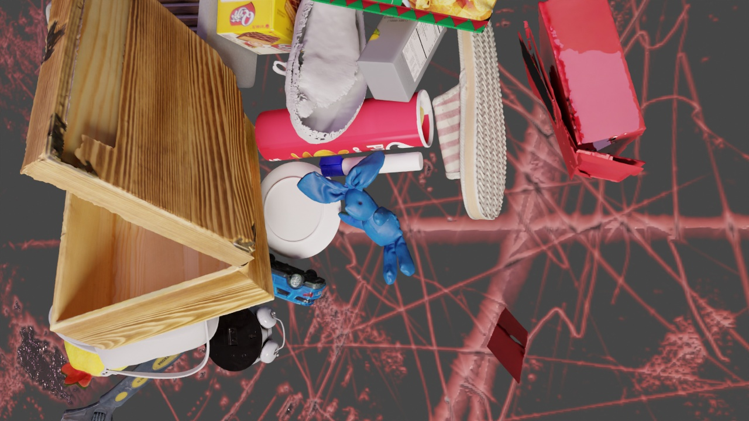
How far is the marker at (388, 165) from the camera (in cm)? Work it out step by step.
Opposite edges: (320, 167), (423, 160)
Actual size across the view: about 13.4 cm
Size in the image = sqrt((423 - 320)^2 + (167 - 160)^2) = 103 px
Focal length: about 540 px
Distance = focal length * actual size / size in the image = 540 * 13.4 / 103 = 70.3 cm
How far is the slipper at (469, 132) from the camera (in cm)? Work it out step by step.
Opposite edges: (459, 30), (481, 219)
Actual size across the view: about 21.9 cm
Size in the image = sqrt((481 - 459)^2 + (219 - 30)^2) = 190 px
Distance = focal length * actual size / size in the image = 540 * 21.9 / 190 = 62.2 cm
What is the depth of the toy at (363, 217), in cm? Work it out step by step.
Opposite edges: (352, 166), (390, 284)
Actual size across the view: about 15.4 cm
Size in the image = sqrt((390 - 352)^2 + (284 - 166)^2) = 124 px
Distance = focal length * actual size / size in the image = 540 * 15.4 / 124 = 67.1 cm
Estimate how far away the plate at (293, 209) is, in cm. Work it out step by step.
Opposite edges: (300, 161), (300, 258)
Actual size across the view: about 13.4 cm
Size in the image = 258 - 161 = 97 px
Distance = focal length * actual size / size in the image = 540 * 13.4 / 97 = 74.6 cm
